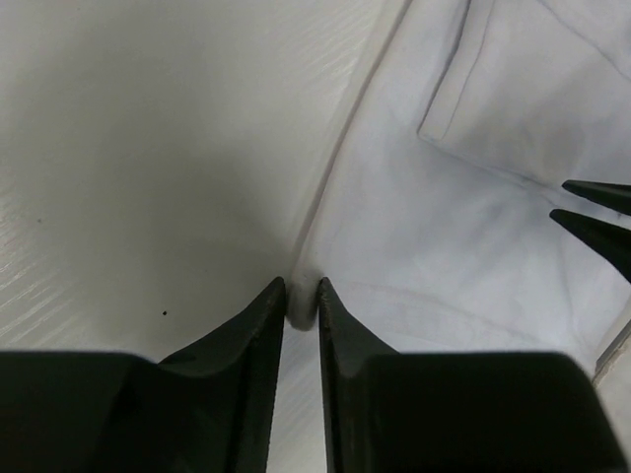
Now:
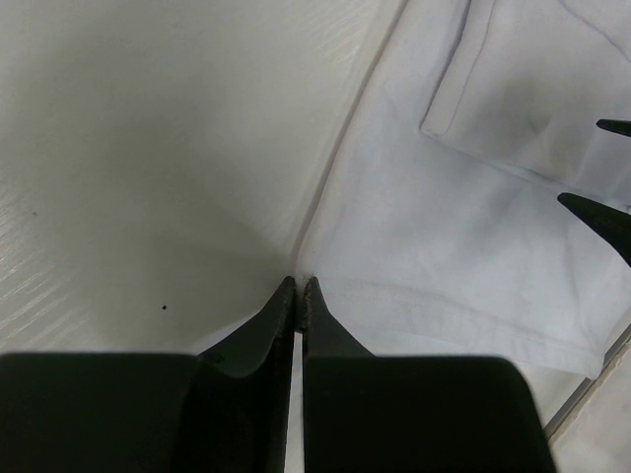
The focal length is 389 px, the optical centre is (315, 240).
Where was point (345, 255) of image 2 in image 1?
[342, 261]
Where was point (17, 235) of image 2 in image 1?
[21, 241]
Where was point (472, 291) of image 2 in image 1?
[467, 296]
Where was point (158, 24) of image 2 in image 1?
[161, 37]
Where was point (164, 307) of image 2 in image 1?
[164, 313]
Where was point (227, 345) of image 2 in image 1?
on the gripper
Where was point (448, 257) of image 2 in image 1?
[443, 263]
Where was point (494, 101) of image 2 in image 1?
[488, 110]
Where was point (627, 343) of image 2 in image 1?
[619, 348]
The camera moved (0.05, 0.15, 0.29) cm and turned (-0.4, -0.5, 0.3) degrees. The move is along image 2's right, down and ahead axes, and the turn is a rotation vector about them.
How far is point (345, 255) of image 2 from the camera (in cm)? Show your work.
Match in image 1: (342, 261)
Lens distortion: small
Corrected for the turn = (342, 261) rotated by (0.4, 0.5, -0.3) degrees = (346, 258)
Disparity in y = 258 - 255 = 3 px, too small to triangulate
Estimated depth ≈ 15.7 cm
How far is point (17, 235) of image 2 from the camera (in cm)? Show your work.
Match in image 1: (21, 241)
Lens distortion: small
Corrected for the turn = (21, 241) rotated by (0.4, 0.5, -0.3) degrees = (26, 240)
Disparity in x = 26 - 17 = 9 px, too small to triangulate
Estimated depth ≈ 10.2 cm
